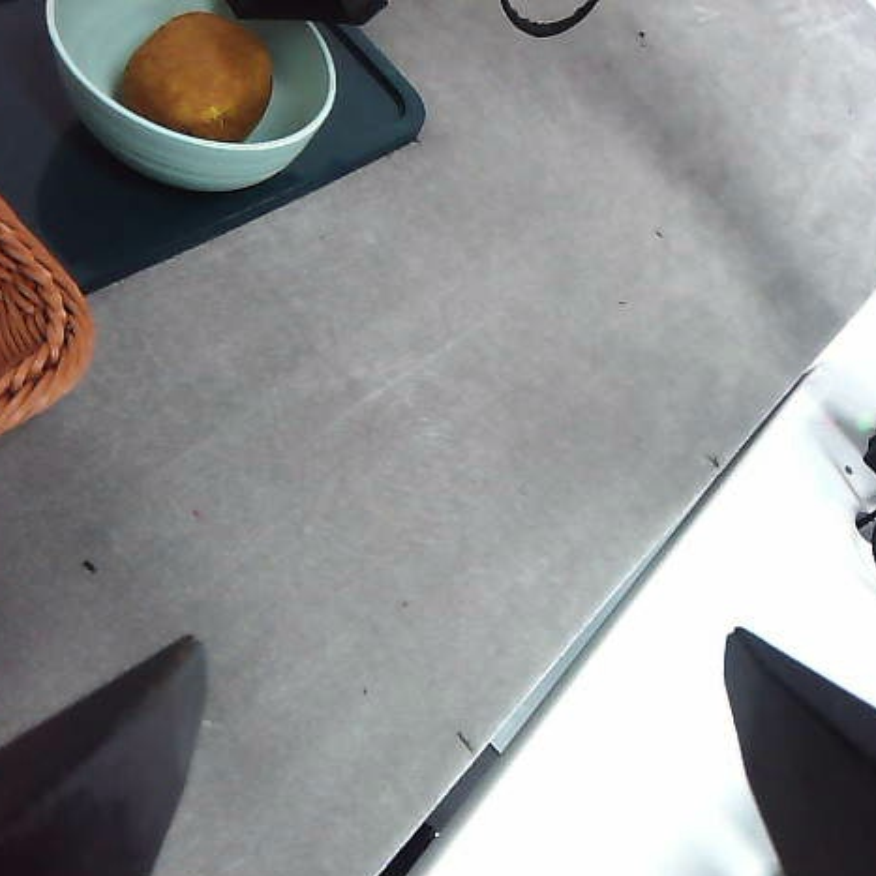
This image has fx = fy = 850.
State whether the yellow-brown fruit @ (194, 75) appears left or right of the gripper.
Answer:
I'm going with left.
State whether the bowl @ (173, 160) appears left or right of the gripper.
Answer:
I'm going with left.
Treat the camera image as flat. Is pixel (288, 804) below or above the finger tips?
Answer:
Pixel (288, 804) appears below the finger tips in the camera image.
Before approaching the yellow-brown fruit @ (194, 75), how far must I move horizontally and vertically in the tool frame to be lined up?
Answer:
You'd move 12.0 centimeters left and 9.4 centimeters up.
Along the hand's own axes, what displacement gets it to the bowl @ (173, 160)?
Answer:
It's 12.7 centimeters left, 6.0 centimeters up and 28.1 centimeters forward.
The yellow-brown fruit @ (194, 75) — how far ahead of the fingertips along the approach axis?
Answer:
Approximately 30.0 centimeters.
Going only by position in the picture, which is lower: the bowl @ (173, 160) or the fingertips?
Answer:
In the picture, the fingertips appear lower than the bowl @ (173, 160).
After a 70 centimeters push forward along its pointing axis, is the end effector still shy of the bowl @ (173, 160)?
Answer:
Nope.
